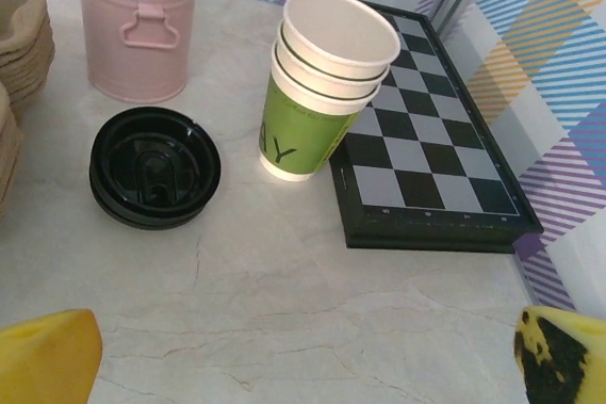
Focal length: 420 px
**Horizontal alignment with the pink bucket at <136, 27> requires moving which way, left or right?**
left

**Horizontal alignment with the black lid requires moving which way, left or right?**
left

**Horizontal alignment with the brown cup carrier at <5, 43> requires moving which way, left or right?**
left

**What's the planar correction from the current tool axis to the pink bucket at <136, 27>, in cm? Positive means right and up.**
-13.2, 3.0

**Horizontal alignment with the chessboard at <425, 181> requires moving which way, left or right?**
right

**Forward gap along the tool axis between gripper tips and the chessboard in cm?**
26.7

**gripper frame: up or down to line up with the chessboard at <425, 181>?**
down

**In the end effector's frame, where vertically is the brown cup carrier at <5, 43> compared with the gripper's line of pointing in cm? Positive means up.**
2.9

